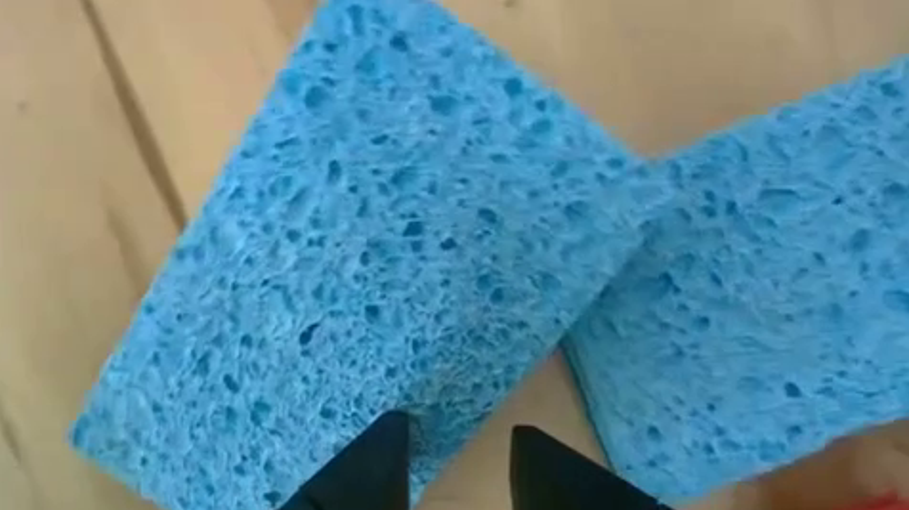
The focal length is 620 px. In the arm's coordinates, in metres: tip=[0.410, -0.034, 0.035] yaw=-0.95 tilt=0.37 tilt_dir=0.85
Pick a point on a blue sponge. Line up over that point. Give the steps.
Blue sponge: at (799, 319)
Going straight down, the gripper lands at: (459, 447)
Offset right in the picture ≈ 0.061 m
Offset up in the picture ≈ 0.023 m
Picture right, in the arm's axes = (cos(yaw), sin(yaw)) = (cos(-0.95), sin(-0.95)) = (0.582, -0.813)
Picture up, in the arm's axes = (-sin(yaw), cos(yaw)) = (0.813, 0.582)
Move = offset right × picture right + offset up × picture up = 0.061 × (0.582, -0.813) + 0.023 × (0.813, 0.582) = (0.054, -0.036) m
Target = tip + move = (0.410, -0.034) + (0.054, -0.036) = (0.464, -0.070) m
Length of the move = √(0.054² + (-0.036)²) = 0.065 m
Already lined up (within 0.02 m)? 0.065 ≥ 0.02, so no
